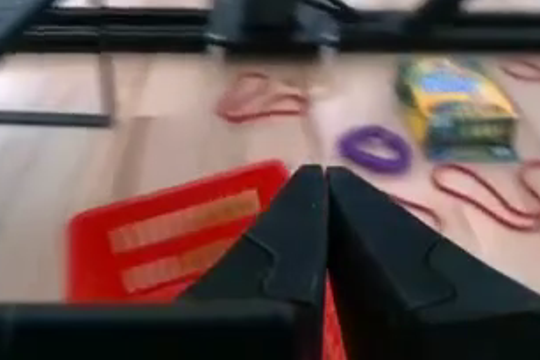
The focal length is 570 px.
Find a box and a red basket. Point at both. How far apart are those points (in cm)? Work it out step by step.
Box: pixel (459, 115), depth ≈ 42.6 cm
Red basket: pixel (150, 240), depth ≈ 27.9 cm
Difference in the image plane ≈ 20.6 cm
Depth difference = 42.6 - 27.9 = 14.7 cm
Straight-line distance = √(difference in the image plane² + depth difference²) = √(20.6² + 14.7²) = 25.3 cm
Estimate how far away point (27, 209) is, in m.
0.36
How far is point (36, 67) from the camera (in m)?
0.53
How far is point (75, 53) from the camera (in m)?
0.56
